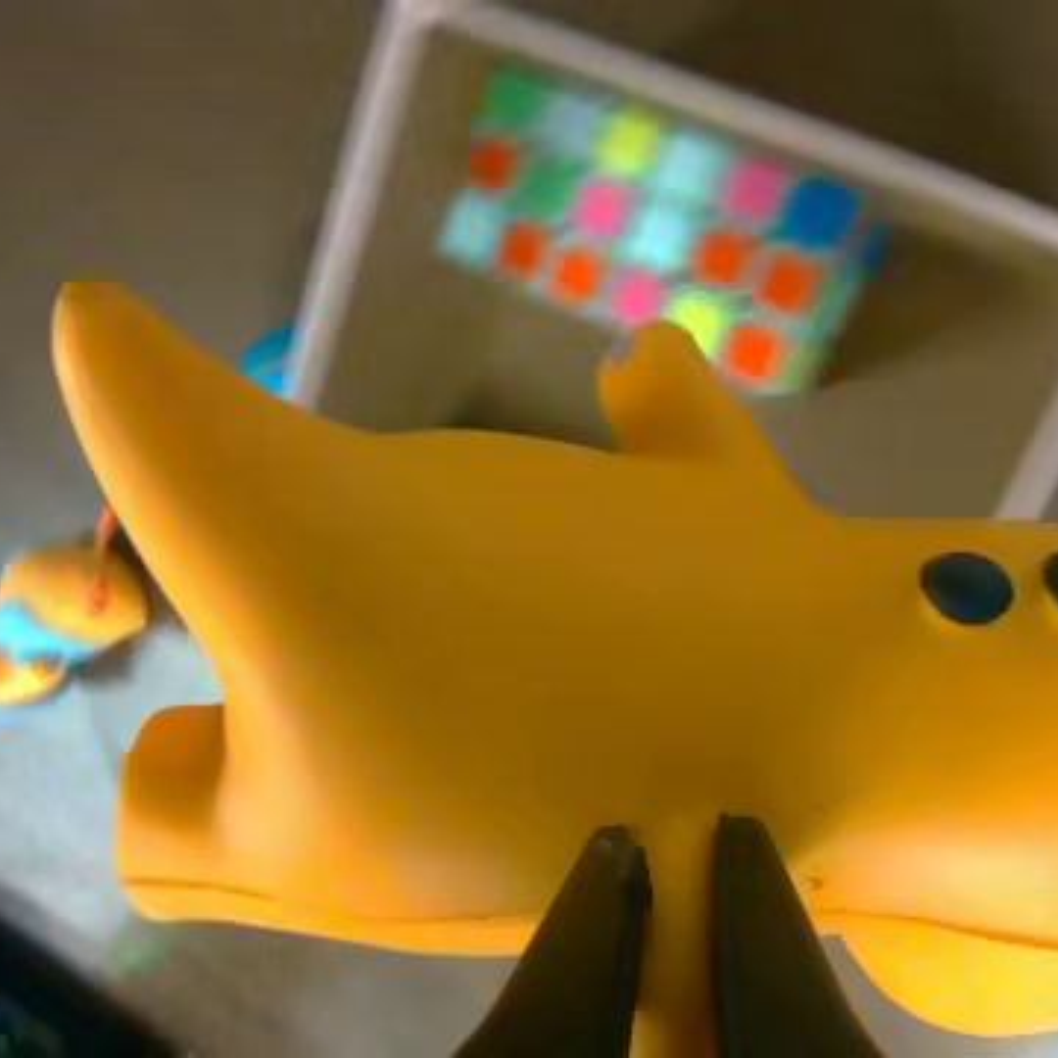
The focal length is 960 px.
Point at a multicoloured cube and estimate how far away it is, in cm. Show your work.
Position in the image: (621, 210)
Endpoints: (470, 156), (849, 307)
Apparent size = sqrt((849 - 470)^2 + (307 - 156)^2) = 408 px
Physical size: about 11.9 cm
Depth = focal length * physical size / apparent size = 960 * 11.9 / 408 = 28.0 cm
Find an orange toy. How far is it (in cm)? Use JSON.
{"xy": [551, 642], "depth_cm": 9.7}
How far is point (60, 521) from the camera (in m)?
0.450
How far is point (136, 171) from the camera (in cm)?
40.3
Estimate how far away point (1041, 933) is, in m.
0.104
